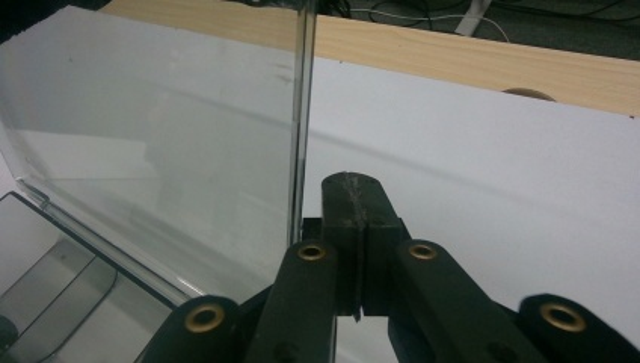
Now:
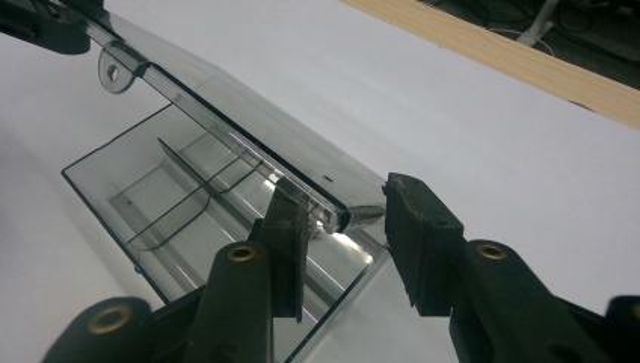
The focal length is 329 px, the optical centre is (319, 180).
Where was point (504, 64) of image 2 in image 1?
[427, 62]
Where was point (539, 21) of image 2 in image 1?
[477, 0]
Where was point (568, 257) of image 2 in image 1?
hidden
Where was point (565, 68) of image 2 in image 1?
[499, 49]
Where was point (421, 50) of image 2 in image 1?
[319, 72]
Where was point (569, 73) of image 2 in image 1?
[505, 54]
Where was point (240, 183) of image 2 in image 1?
[80, 330]
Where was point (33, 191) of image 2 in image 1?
out of view
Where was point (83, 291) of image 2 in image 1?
out of view
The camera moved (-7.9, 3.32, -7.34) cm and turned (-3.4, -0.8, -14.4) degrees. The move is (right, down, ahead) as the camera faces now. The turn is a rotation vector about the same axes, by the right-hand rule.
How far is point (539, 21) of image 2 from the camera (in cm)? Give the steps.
Same point in image 1: (477, 0)
Lens distortion: small
With the camera's turn undone = (477, 0) rotated by (3.4, 0.8, 14.4) degrees = (532, 21)
Parallax in x = 532 - 539 = -7 px, too small to triangulate
Depth by eye ≈ 131.8 cm
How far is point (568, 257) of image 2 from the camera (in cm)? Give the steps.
Same point in image 1: hidden, so can't triangulate
Depth by eye ≈ 21.9 cm
